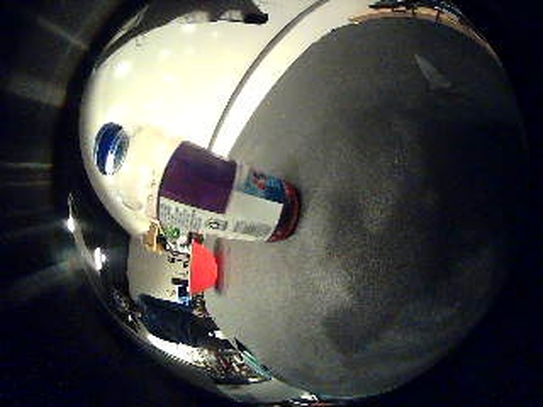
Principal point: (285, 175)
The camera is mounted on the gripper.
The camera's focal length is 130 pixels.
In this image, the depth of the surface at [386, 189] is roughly 2.7in.
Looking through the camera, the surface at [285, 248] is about 4.3in away.
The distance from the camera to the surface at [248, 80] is 22.8in.
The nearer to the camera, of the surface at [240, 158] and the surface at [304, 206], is the surface at [304, 206].
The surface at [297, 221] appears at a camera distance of 4.4in.
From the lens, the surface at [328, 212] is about 3.6in away.
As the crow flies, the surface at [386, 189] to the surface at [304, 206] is 2.7in.
